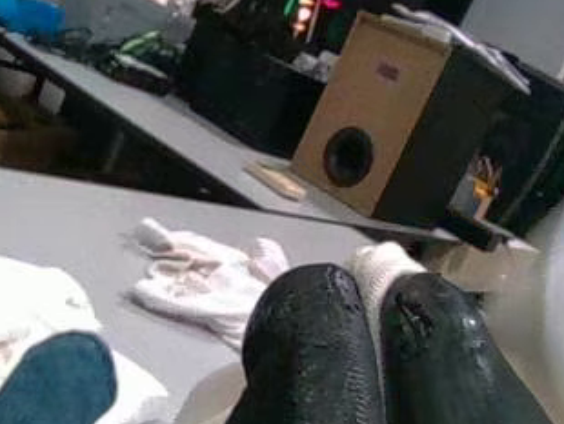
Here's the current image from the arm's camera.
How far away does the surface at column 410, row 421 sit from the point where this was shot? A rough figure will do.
The surface at column 410, row 421 is at a depth of 65 mm.

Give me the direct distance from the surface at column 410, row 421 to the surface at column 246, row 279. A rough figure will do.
In the real scene, the surface at column 410, row 421 and the surface at column 246, row 279 are separated by 620 mm, point to point.

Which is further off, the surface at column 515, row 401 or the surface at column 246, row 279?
Of the surface at column 515, row 401 and the surface at column 246, row 279, the more distant from the viewpoint is the surface at column 246, row 279.

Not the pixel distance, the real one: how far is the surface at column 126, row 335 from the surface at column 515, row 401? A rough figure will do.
Measured point to point, the surface at column 126, row 335 and the surface at column 515, row 401 are 476 mm apart.

